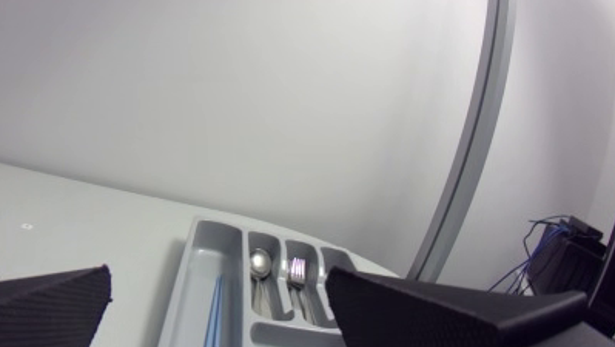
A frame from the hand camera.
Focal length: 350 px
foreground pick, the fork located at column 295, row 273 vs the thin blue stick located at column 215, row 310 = thin blue stick
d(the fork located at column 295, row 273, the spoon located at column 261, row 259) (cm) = 6.3
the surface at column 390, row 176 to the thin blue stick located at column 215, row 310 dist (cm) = 62.9
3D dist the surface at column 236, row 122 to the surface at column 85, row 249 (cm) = 42.9
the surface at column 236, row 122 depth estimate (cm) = 75.9
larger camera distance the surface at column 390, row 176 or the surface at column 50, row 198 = surface at column 390, row 176
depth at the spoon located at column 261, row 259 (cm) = 56.2
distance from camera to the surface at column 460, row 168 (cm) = 70.1
